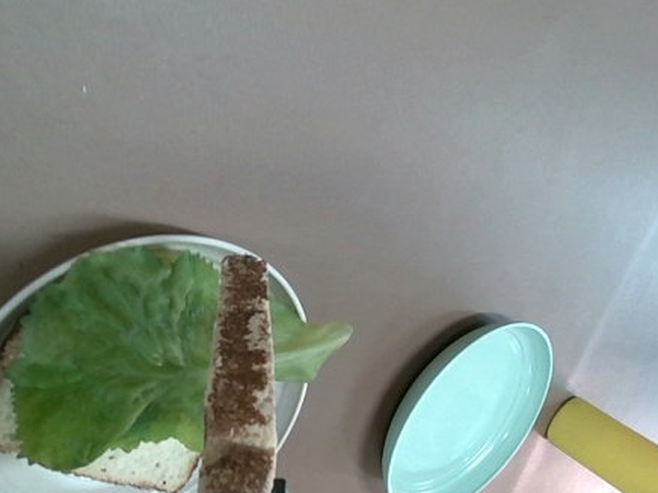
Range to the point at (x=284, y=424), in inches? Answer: 14.3
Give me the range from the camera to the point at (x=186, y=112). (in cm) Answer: 27.5
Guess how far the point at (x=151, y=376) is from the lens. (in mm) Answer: 240
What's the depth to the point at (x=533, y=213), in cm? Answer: 48.1
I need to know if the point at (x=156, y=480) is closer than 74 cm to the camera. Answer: Yes.
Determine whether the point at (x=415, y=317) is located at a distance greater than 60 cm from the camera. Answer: No.
